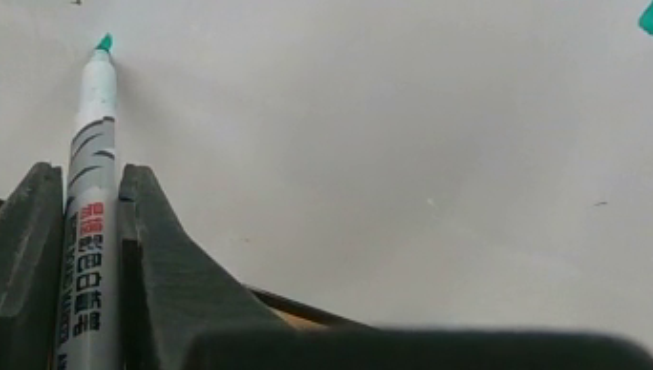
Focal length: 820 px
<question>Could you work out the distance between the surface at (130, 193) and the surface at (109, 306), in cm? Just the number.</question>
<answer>2.5</answer>
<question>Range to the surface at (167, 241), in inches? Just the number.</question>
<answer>4.2</answer>
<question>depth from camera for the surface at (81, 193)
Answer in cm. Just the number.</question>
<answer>13.5</answer>
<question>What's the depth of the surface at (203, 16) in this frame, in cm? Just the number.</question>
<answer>18.1</answer>
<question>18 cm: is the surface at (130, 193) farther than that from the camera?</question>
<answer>no</answer>
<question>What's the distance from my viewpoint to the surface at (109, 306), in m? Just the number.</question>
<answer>0.107</answer>
